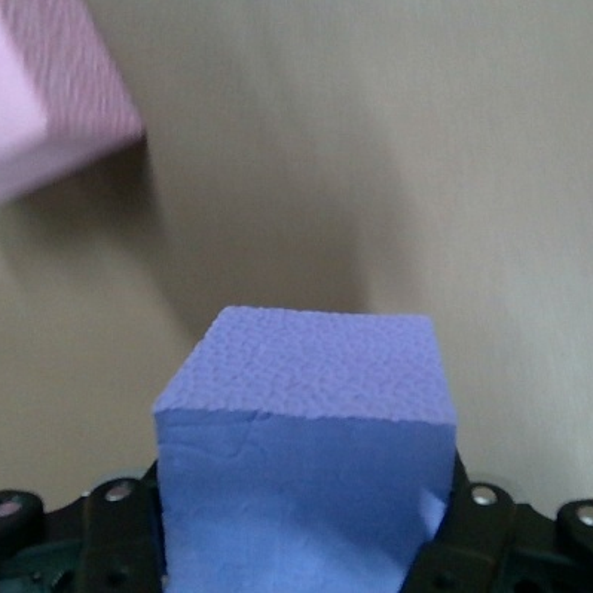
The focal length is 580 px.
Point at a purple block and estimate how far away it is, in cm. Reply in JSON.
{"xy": [305, 422], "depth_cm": 11.3}
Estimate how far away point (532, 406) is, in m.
0.220
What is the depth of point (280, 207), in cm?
21.2
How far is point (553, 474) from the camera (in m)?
0.224
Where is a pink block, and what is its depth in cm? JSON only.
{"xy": [0, 94], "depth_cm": 15.2}
